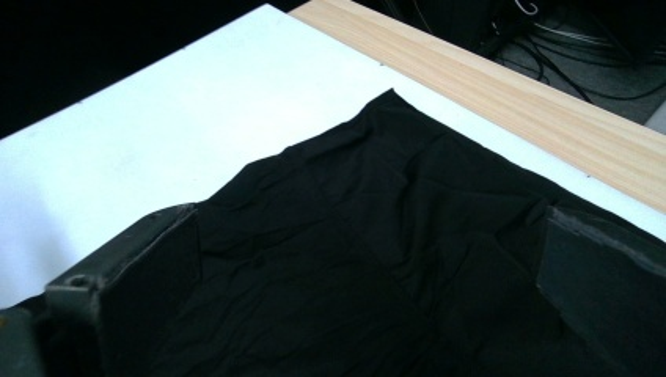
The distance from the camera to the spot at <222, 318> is 205 millimetres.
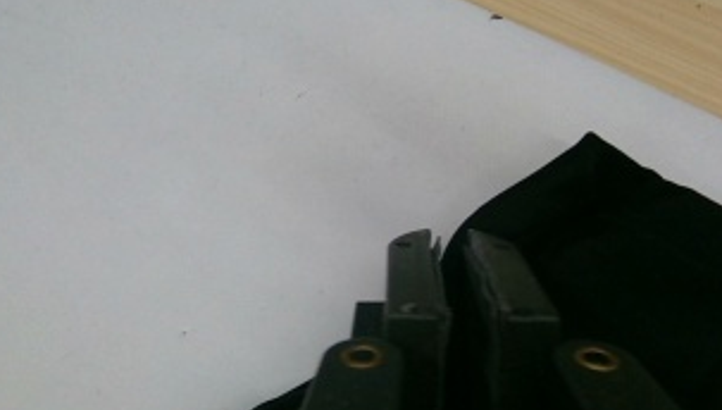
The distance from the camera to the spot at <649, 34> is 181 millimetres.
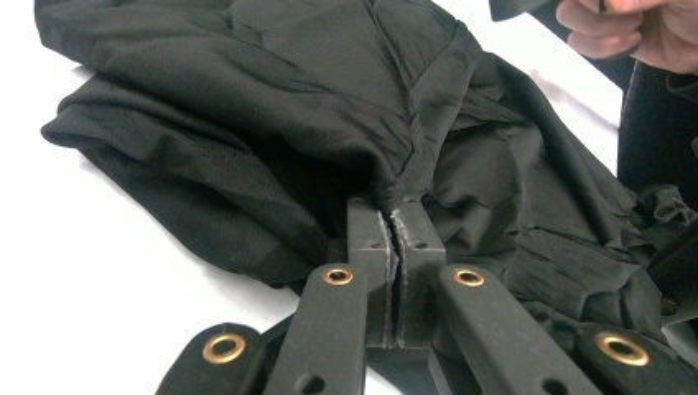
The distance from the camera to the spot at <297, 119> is 94 millimetres.
